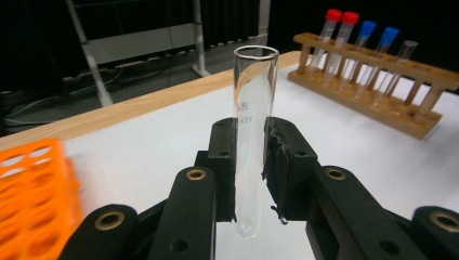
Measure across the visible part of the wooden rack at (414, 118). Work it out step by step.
Actual span ≈ 21.3 cm
Edges: (299, 66), (435, 105)
Span in the image = √((435 - 299)² + (105 - 66)²) = 141 px
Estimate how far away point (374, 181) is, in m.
0.264
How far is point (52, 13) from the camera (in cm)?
155.3
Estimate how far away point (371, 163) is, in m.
0.287
